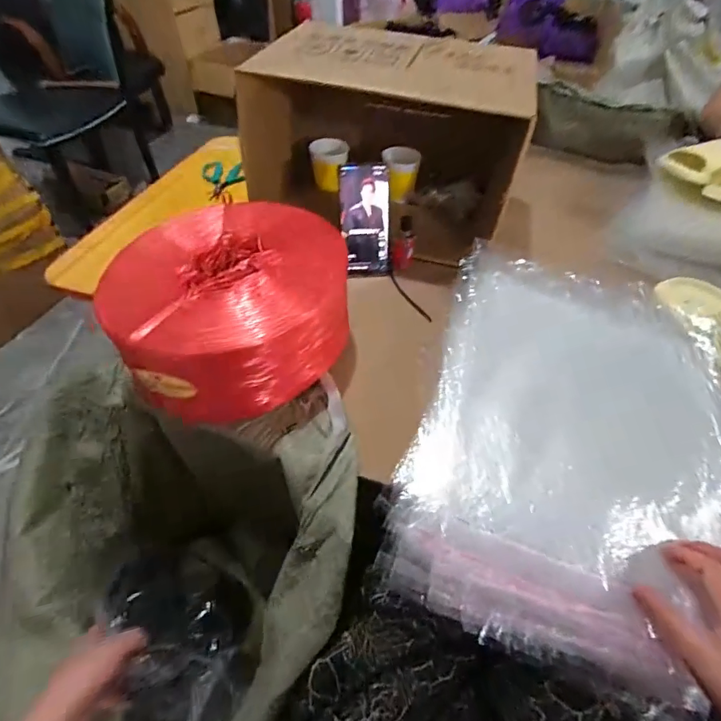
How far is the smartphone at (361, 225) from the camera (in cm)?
67.0
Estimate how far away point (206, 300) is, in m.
0.477
